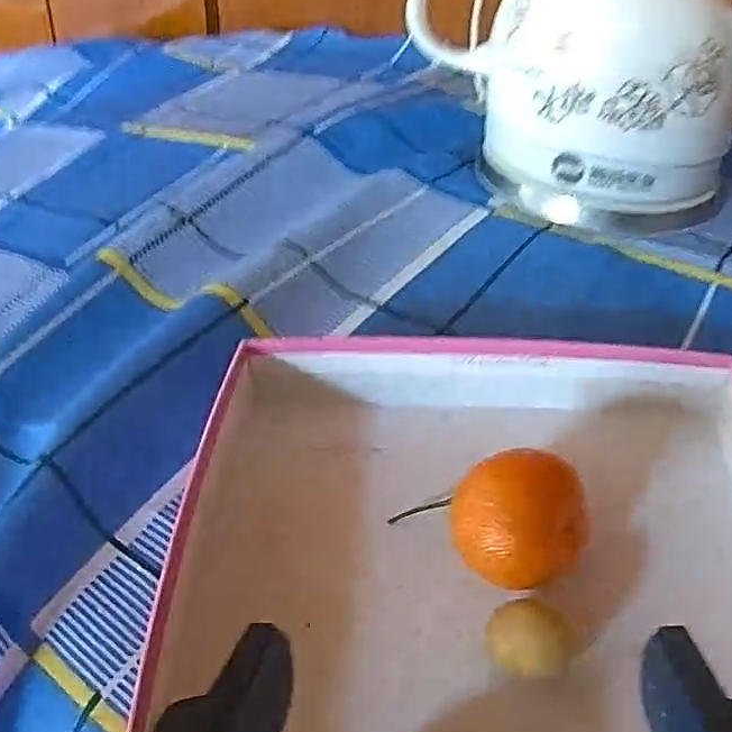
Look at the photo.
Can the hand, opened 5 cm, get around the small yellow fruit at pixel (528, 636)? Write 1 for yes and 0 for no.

1

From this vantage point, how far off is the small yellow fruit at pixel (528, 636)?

17.8 cm.

